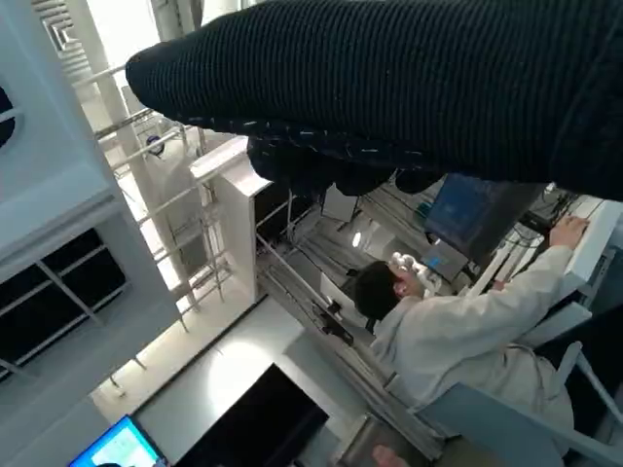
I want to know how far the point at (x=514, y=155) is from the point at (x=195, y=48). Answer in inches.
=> roughly 2.4 inches
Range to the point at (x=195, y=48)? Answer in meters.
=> I'd estimate 0.077 meters.
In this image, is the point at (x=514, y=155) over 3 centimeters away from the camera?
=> Yes
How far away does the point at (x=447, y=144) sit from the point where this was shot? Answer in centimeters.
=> 6.2 centimeters.
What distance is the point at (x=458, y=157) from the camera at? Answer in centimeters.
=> 6.2 centimeters from the camera.
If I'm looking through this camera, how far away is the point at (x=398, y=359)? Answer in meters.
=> It's about 1.127 meters away.
